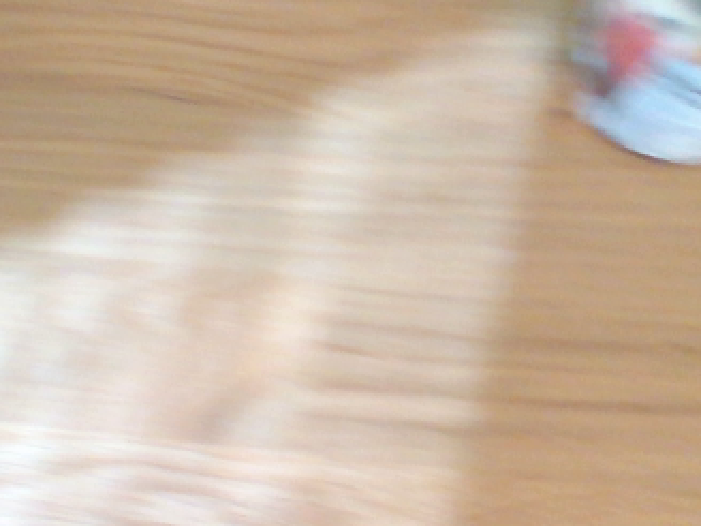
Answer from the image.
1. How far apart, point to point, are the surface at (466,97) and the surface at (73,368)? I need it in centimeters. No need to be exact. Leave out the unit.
14
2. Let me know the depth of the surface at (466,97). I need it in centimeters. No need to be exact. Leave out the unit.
39
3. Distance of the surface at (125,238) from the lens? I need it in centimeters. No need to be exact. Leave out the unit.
37
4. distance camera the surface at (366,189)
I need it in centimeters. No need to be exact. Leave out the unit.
38
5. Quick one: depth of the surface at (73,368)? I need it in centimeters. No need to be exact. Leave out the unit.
36
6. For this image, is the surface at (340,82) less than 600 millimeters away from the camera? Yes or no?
yes
